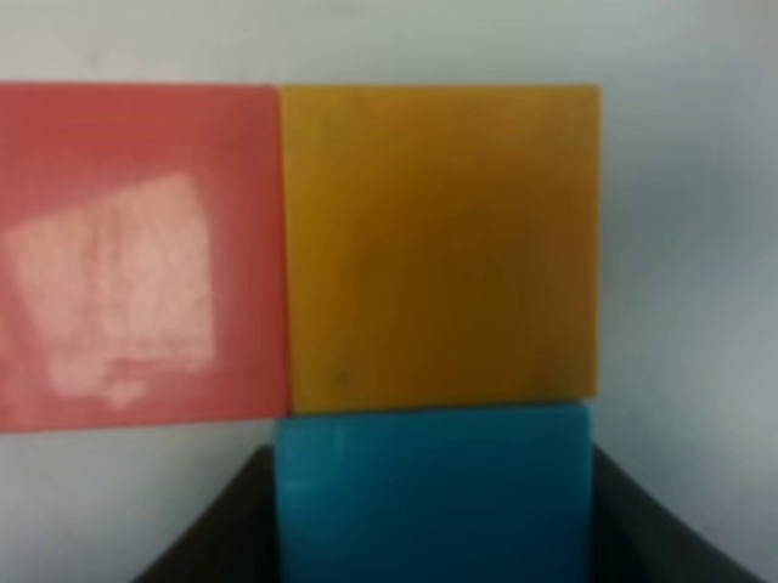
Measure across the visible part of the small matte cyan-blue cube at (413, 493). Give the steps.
Actual size: about 4.4 cm
Edge pixels: (275, 493), (591, 493)
Apparent size = 591 - 275 = 316 px
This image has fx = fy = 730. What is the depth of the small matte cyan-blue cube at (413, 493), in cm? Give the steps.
Depth = focal length * actual size / apparent size = 730 * 4.4 / 316 = 10.2 cm
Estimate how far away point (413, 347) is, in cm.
9.9
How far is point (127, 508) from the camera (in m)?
0.108
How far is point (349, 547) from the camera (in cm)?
10.0
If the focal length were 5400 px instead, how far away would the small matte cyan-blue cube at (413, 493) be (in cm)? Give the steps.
Depth = focal length * actual size / apparent size = 5400 * 4.4 / 316 = 75.2 cm
